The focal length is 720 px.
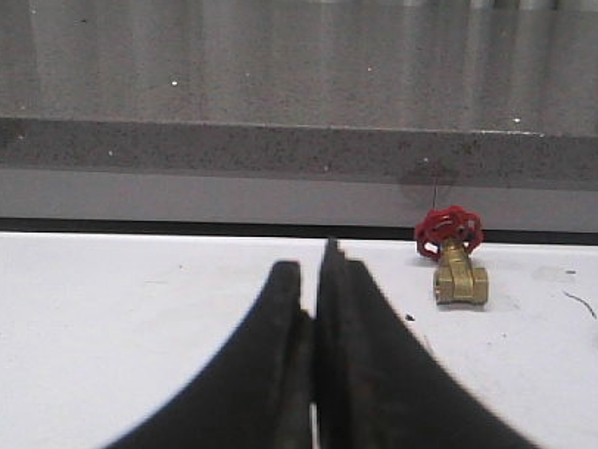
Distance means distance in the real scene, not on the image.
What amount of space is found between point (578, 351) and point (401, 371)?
1.359ft

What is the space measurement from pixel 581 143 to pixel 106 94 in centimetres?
39.6

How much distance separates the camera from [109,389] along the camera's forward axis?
1.383 ft

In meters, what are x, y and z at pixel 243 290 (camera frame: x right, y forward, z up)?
(-0.039, 0.518, -0.046)

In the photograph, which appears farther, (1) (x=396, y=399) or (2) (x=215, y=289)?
(2) (x=215, y=289)

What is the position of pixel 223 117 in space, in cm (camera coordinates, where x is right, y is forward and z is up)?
(-6.1, 57.3, 8.6)

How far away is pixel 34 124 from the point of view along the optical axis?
56.2cm

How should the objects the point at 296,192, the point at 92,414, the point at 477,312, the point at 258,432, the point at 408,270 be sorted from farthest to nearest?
the point at 296,192
the point at 408,270
the point at 477,312
the point at 92,414
the point at 258,432

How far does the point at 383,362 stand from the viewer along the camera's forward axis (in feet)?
0.29

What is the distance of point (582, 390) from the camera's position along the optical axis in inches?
16.80

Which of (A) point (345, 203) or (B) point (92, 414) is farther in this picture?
(A) point (345, 203)

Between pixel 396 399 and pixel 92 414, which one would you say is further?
pixel 92 414

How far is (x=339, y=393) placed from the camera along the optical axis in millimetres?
90

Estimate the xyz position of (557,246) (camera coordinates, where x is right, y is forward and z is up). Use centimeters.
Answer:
(21.0, 58.8, -1.8)

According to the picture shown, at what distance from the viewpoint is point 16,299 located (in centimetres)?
50.3

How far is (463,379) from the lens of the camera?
1.429 feet

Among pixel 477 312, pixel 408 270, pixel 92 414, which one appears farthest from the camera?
pixel 408 270

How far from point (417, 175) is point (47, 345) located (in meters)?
0.30

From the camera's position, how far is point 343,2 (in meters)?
1.13

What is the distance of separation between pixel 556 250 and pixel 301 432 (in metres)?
0.54

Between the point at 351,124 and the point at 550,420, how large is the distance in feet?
0.86

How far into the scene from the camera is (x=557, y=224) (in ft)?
1.95

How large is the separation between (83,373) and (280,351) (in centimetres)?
36.9
